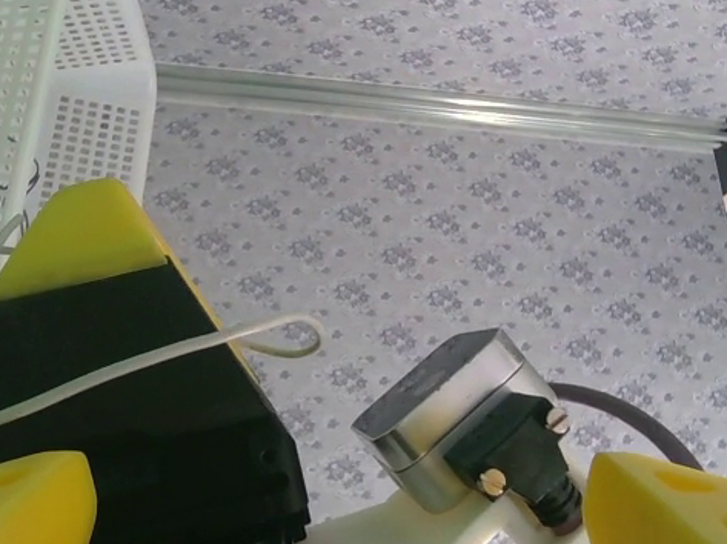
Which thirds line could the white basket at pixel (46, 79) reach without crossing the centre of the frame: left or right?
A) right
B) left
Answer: B
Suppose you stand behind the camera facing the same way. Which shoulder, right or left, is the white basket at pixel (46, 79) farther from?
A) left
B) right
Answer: B
